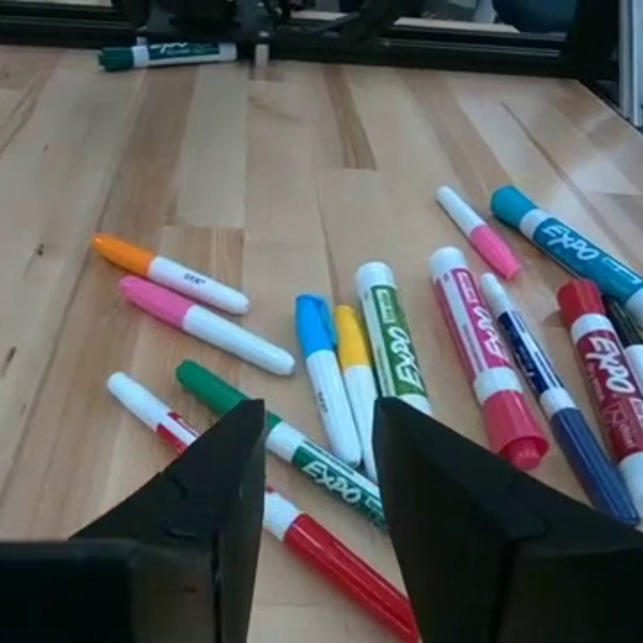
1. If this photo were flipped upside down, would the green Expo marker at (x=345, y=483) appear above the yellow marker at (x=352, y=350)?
yes
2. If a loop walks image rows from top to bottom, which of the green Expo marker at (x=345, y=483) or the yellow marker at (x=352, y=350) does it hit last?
the green Expo marker
